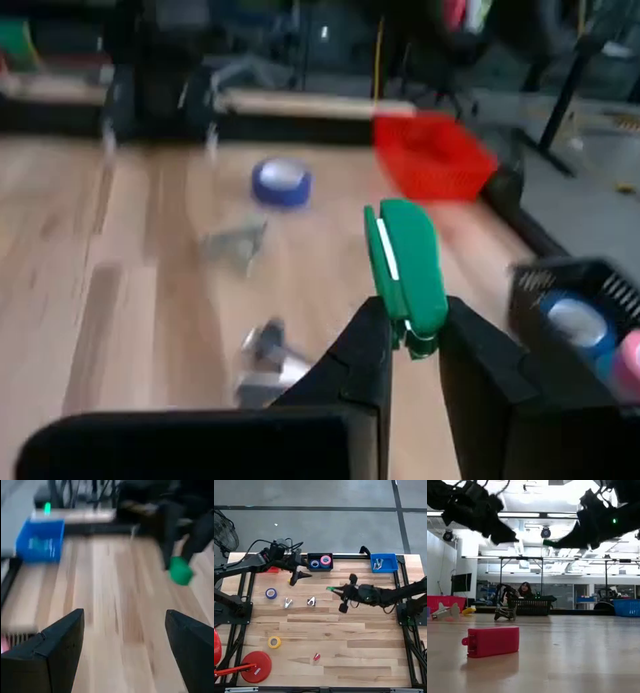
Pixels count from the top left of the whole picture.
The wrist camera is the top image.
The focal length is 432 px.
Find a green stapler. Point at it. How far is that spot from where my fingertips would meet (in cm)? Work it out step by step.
Where the fingertips would meet: pixel (418, 314), depth ≈ 10.9 cm
Green stapler: pixel (406, 273), depth ≈ 10.2 cm
Forward = object depth − fingertip depth = 10.2 − 10.9 = -0.7 cm
Right of the fingertips ≈ -0.4 cm
Down from the fingertips ≈ -1.1 cm
Total distance = √(forward² + right² + down²) = √((-0.7)² + (-0.4)² + (-1.1)²) = 1.4 cm
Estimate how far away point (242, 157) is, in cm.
51.7
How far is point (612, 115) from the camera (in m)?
4.684
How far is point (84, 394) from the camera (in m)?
0.249
